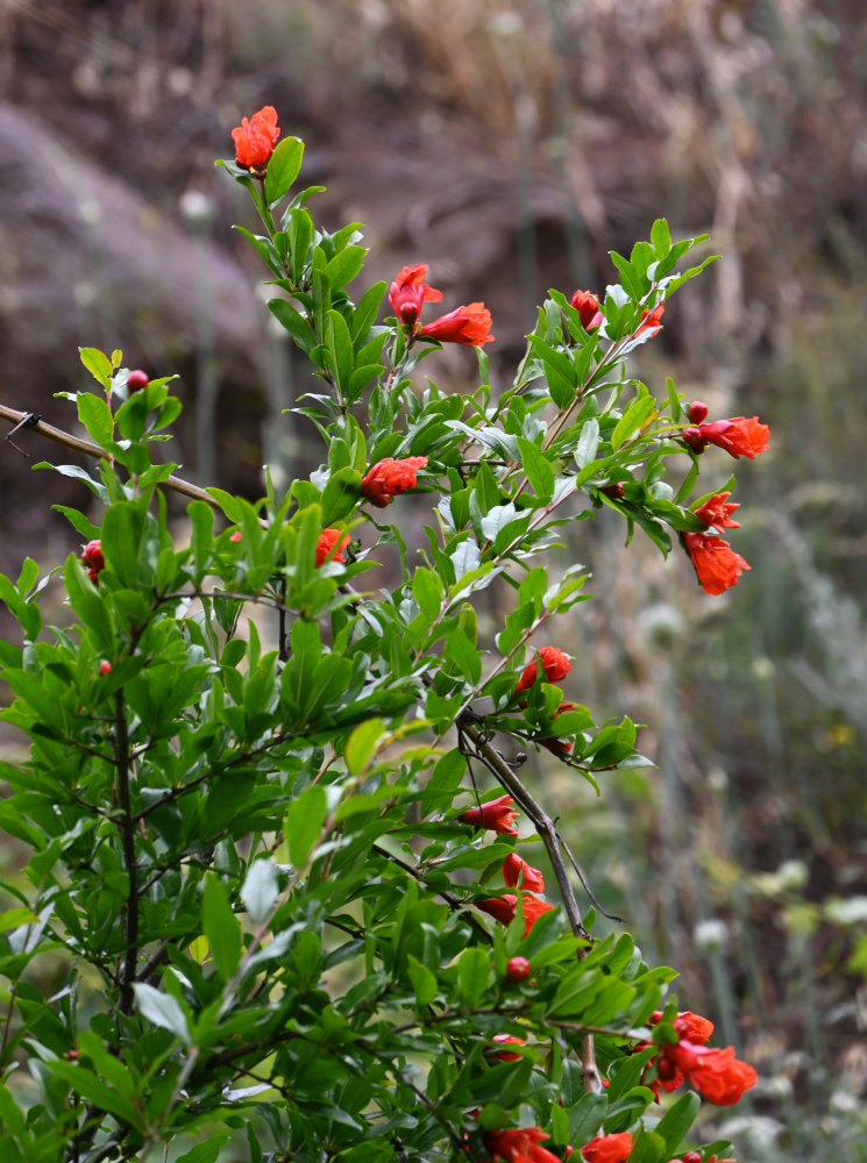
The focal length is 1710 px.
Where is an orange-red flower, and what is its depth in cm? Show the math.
Position in the image: (730, 436)
Opposite edges: (681, 434), (769, 436)
Size in pixels = √((769 - 681)² + (436 - 434)²) = 88 px
True size ≈ 5.4 cm
Distance from the camera = focal length × true size / size in pixels = 1710 × 5.4 / 88 = 104.9 cm
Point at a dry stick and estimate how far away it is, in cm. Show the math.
Position in the image: (555, 862)
Opposite edges: (468, 722), (601, 1085)
Size in pixels = √((601 - 468)² + (1085 - 722)²) = 387 px
True size ≈ 22.5 cm
Distance from the camera = focal length × true size / size in pixels = 1710 × 22.5 / 387 = 99.4 cm
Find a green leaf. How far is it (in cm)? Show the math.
Position in the image: (220, 927)
Opposite edges: (210, 872), (231, 976)
Size in pixels = √((231 - 210)² + (976 - 872)²) = 106 px
True size ≈ 5.0 cm
Distance from the camera = focal length × true size / size in pixels = 1710 × 5.0 / 106 = 80.7 cm
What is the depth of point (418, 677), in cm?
92.4
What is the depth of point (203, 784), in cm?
92.8
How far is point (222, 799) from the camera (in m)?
0.914
